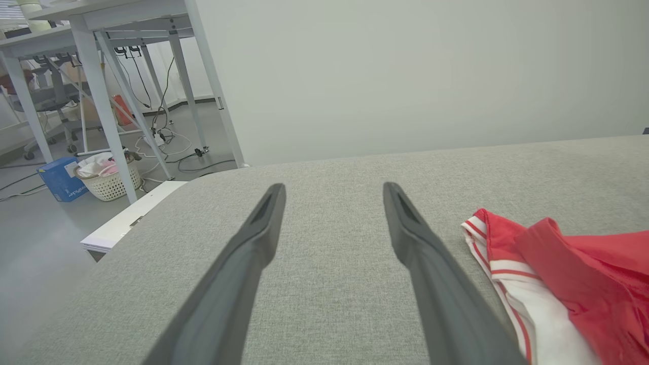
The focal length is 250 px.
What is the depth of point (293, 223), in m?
0.32
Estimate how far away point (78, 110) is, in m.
2.09
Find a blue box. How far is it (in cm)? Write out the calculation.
Pixel: (66, 185)
Opposite edges: (54, 161), (73, 199)
Size in pixels = sqrt((73 - 54)^2 + (199 - 161)^2) = 42 px
Real size: about 22.2 cm
Depth = focal length * real size / size in pixels = 250 * 22.2 / 42 = 132.1 cm
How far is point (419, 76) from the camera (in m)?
0.60
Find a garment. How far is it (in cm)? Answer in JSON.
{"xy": [553, 343], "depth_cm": 16.5}
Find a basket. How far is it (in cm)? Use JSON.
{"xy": [104, 186], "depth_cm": 118.8}
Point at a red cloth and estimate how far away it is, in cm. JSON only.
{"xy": [591, 267], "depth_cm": 16.1}
